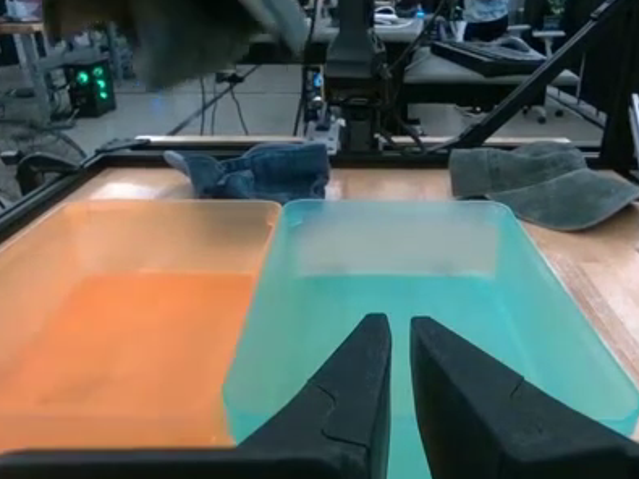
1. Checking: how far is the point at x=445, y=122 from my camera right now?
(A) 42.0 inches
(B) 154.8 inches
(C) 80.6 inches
A
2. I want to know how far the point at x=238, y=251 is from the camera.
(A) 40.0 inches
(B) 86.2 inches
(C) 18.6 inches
C
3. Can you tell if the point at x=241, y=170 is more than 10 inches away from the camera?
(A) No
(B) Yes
B
